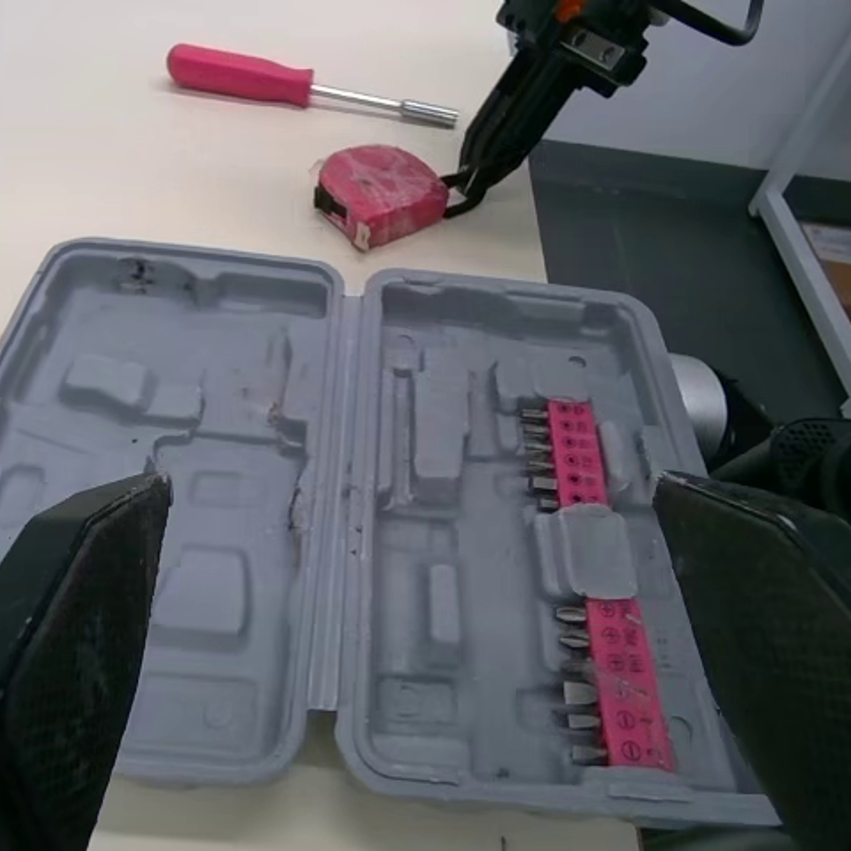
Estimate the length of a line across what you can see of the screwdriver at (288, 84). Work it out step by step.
True size ≈ 17.2 cm
Edges: (166, 62), (457, 116)
Size in pixels = √((457 - 166)² + (116 - 62)²) = 296 px
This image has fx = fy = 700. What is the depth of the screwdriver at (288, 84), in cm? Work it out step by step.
Depth = focal length · true size / size in pixels = 700 · 17.2 / 296 = 40.7 cm
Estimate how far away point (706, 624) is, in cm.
8.8
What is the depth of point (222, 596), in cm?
20.7
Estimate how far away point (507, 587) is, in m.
0.22
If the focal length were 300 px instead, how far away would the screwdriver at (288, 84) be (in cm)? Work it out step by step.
Depth = focal length · true size / size in pixels = 300 · 17.2 / 296 = 17.4 cm
